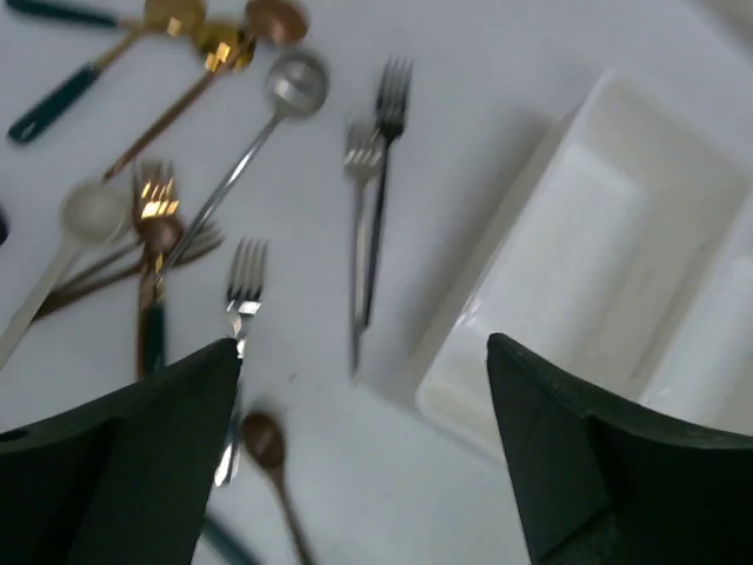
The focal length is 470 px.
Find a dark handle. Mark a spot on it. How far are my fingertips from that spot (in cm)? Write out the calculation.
Where the fingertips would meet: at (362, 346), depth ~ 14.9 cm
Dark handle: at (61, 99), depth ~ 34.6 cm
Forward = object depth - fingertip depth = 34.6 - 14.9 = 19.7 cm
Right of the fingertips ~ -23.4 cm
Down from the fingertips ~ -16.0 cm
Distance = sqrt(forward**2 + right**2 + down**2) = sqrt(19.7**2 + (-23.4)**2 + (-16.0)**2) = 34.5 cm
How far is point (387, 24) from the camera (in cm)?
38.8
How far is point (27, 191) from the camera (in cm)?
34.8
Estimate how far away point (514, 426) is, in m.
0.120
